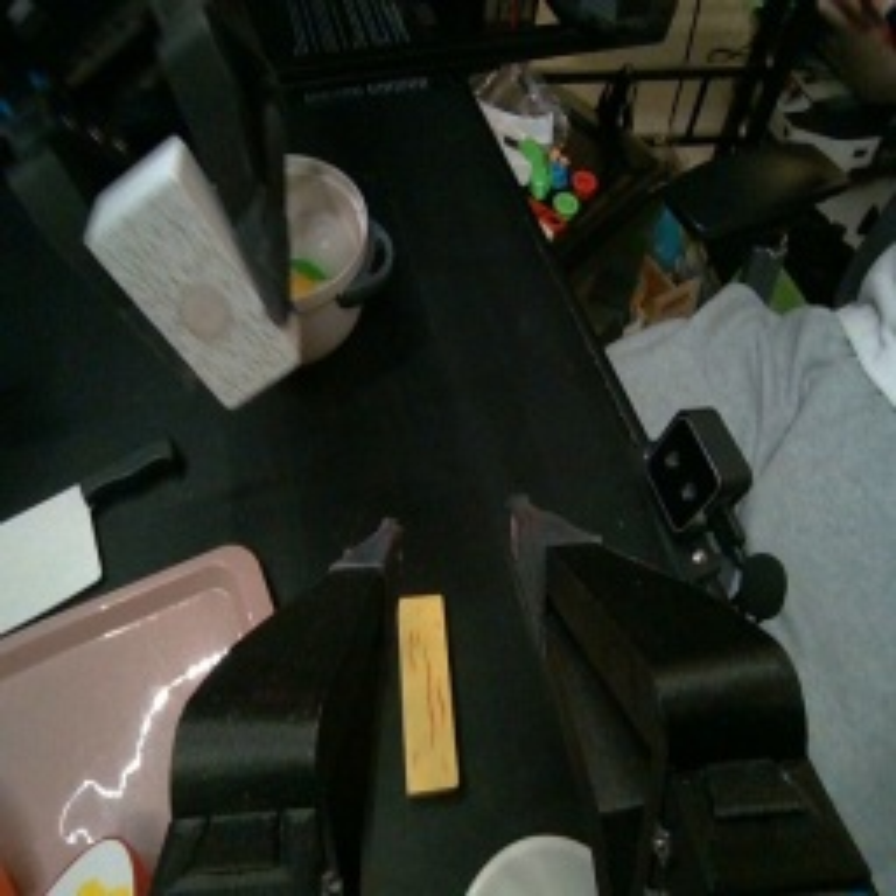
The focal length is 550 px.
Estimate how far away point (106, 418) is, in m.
0.364
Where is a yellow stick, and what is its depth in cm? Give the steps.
Pixel: (425, 691)
Edges: (400, 697), (453, 694)
Size in pixels = sqrt((453 - 400)**2 + (697 - 694)**2) = 53 px
True size ~ 2.7 cm
Depth = focal length * true size / size in pixels = 550 * 2.7 / 53 = 28.0 cm
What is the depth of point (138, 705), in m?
0.285
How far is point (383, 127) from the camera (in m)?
0.518
